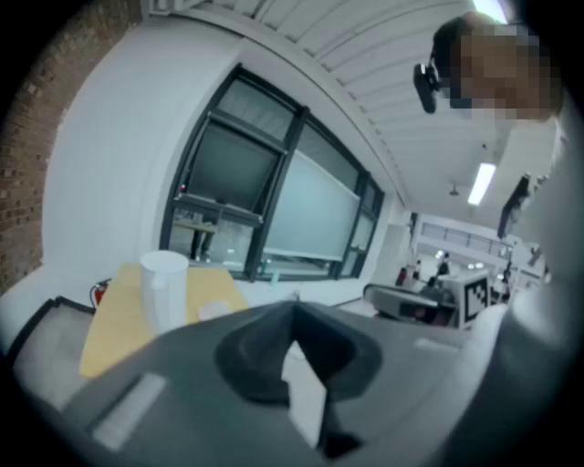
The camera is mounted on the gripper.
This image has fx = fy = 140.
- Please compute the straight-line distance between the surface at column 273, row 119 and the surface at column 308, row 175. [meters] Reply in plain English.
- I'd say 0.84 m.
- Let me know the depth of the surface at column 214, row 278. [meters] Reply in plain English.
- Close to 0.68 m.
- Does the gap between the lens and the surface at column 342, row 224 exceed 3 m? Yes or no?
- no
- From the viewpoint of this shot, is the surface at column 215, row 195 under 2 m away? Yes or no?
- yes
